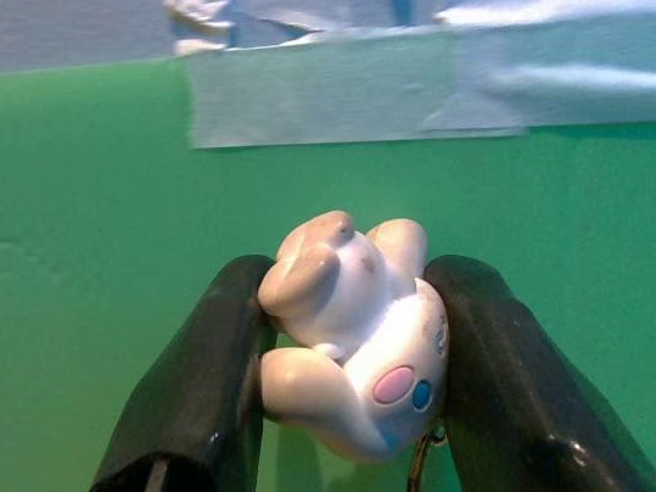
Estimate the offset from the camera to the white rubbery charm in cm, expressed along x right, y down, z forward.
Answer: (0.6, 0.8, 7.7)
